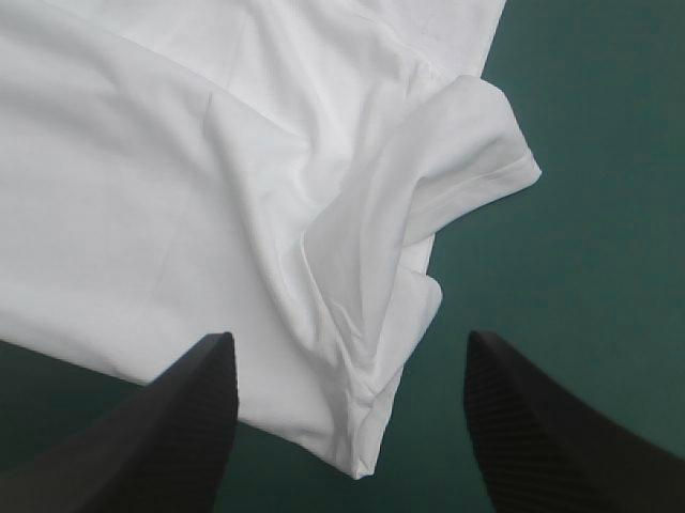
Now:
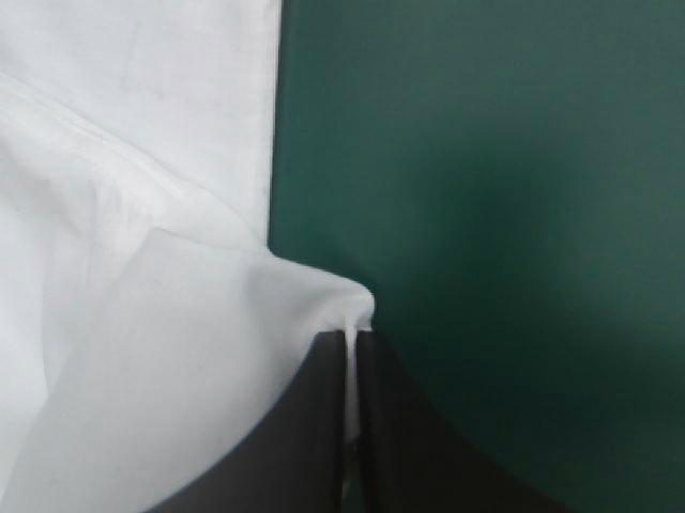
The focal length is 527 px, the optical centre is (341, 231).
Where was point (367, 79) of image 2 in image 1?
[528, 54]
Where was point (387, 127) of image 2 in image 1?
[533, 73]
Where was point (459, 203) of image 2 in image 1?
[555, 107]
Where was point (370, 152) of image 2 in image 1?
[524, 81]
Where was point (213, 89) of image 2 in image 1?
[462, 42]
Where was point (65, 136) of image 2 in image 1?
[389, 44]
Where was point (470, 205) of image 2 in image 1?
[559, 109]
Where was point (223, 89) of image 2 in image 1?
[467, 43]
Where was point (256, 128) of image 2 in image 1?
[477, 62]
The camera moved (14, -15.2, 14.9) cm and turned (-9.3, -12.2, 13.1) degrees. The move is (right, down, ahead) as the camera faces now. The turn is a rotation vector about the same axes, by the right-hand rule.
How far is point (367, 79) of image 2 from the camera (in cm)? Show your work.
Same point in image 1: (528, 54)
Lens distortion: small
With the camera's turn undone = (528, 54) rotated by (9.3, 12.2, -13.1) degrees = (622, -133)
Parallax in x = 622 - 367 = 255 px
Pixels from centre = 622 - 341 = 281 px
Depth = (focal length * move right - pixels from centre * move ahead) / parallax = (527 * 14 - 281 * 14.9) / 255 = (7378 - 4186.9) / 255 = 3191.1 / 255 = 12.5 cm
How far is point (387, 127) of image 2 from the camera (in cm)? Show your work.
Same point in image 1: (533, 73)
Lens distortion: small
With the camera's turn undone = (533, 73) rotated by (9.3, 12.2, -13.1) degrees = (632, -111)
Parallax in x = 632 - 387 = 245 px
Pixels from centre = 632 - 341 = 291 px
Depth = (focal length * move right - pixels from centre * move ahead) / parallax = (527 * 14 - 291 * 14.9) / 245 = (7378 - 4335.9) / 245 = 3042.1 / 245 = 12.4 cm
